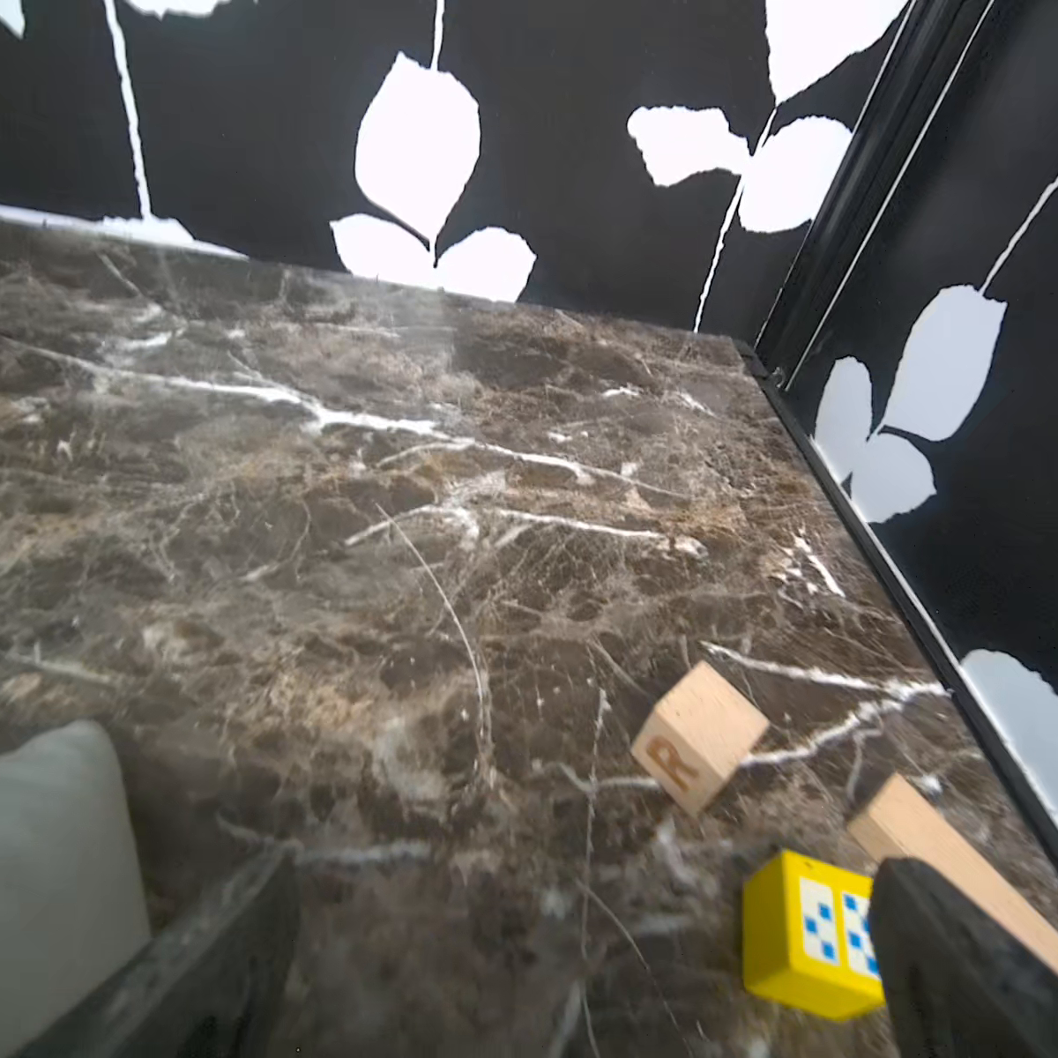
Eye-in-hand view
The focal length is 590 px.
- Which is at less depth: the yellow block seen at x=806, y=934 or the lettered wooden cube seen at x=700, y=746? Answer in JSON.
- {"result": "yellow block"}
